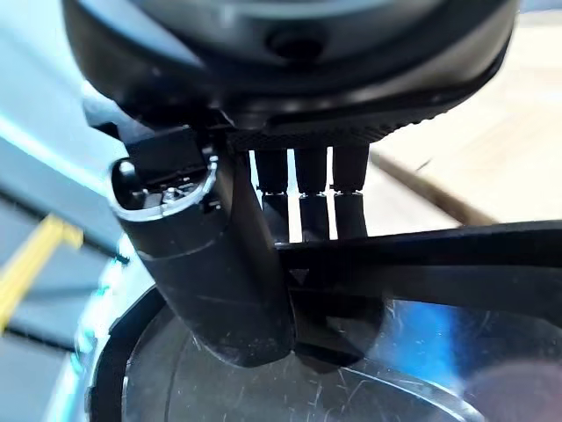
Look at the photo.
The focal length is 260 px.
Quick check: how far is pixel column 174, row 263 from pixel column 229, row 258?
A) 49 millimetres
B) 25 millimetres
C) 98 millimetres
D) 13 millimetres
D
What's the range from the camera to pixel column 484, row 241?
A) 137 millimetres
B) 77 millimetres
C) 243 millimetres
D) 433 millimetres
B
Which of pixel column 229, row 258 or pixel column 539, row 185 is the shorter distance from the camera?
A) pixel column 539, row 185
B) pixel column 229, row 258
B
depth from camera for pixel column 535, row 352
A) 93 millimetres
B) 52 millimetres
A
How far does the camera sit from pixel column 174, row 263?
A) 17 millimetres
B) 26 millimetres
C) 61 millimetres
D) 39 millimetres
C
